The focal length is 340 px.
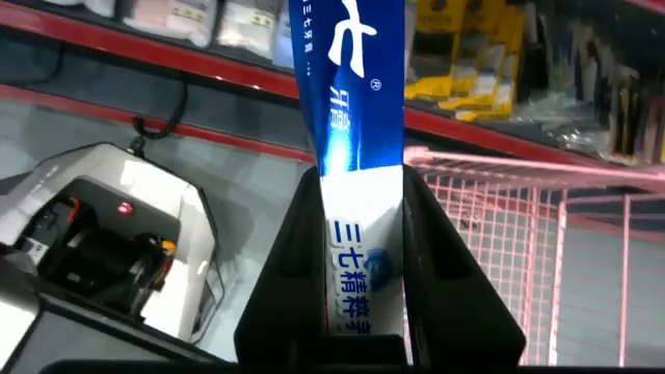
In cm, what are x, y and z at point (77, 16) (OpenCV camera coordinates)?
(-40.3, -28.0, 55.1)

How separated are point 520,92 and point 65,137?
3.853 feet

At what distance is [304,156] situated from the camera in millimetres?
1055

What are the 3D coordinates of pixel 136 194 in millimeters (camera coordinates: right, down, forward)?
(-452, 15, 810)

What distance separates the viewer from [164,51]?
589mm

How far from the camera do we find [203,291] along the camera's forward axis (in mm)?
839

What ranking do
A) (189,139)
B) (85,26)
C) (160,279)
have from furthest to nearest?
(189,139)
(160,279)
(85,26)

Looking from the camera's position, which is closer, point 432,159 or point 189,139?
point 432,159

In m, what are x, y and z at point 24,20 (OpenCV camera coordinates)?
(-0.498, -0.279, 0.565)

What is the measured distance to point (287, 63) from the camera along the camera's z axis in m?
0.598

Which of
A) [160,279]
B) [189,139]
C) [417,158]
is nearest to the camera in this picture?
[417,158]

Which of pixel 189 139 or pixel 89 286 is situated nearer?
pixel 89 286

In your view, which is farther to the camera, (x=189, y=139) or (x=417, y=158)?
(x=189, y=139)

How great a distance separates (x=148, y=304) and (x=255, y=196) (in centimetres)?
41.7

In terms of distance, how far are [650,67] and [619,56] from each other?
116mm

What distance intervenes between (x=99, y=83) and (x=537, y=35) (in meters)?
1.100

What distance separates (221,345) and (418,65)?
0.993 meters

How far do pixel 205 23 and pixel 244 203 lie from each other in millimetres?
602

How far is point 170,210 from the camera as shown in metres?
0.822

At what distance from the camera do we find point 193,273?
2.713ft

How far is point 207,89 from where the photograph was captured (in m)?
0.991

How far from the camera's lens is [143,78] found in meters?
0.962

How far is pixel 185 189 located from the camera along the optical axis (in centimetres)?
83.4
